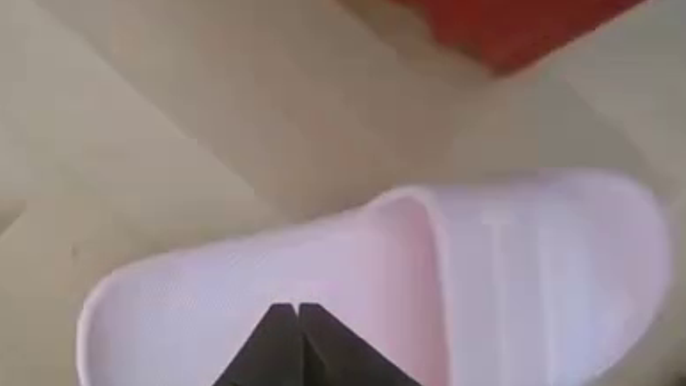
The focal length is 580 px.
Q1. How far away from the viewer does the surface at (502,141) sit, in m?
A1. 0.302 meters

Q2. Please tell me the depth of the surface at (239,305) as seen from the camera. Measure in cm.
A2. 23.8 centimeters

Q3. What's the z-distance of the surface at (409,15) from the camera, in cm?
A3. 30.2 centimeters

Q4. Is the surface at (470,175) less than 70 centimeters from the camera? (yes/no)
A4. yes

